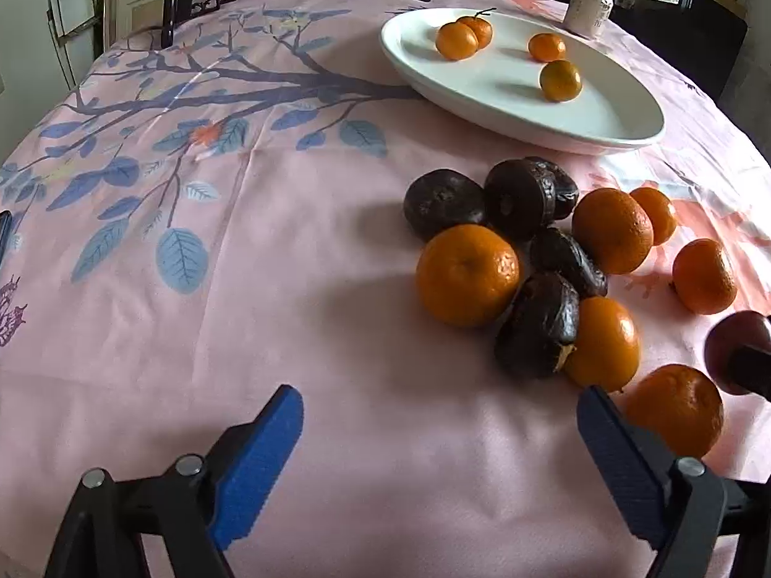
the wrinkled dark passion fruit at (533, 344) size along longest axis (cm) = 4
the orange at (468, 274) est. width (cm) = 4
